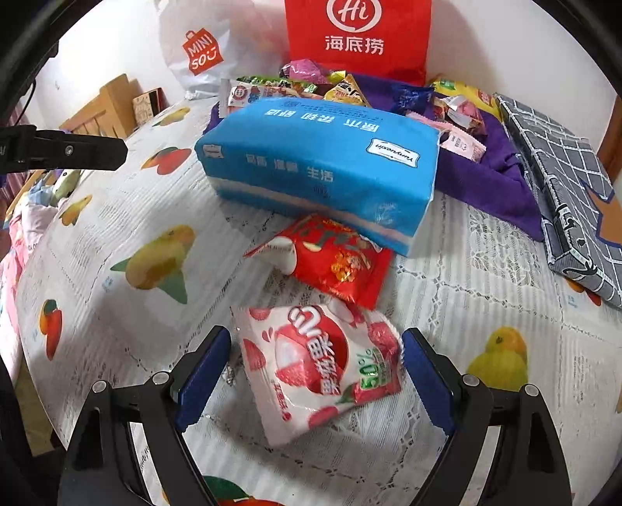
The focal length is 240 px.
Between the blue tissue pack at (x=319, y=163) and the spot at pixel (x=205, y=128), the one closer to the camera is the blue tissue pack at (x=319, y=163).
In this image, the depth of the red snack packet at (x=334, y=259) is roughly 11.3 cm.
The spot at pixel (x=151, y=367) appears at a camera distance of 10.7 cm.
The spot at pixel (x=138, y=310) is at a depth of 12.5 cm.
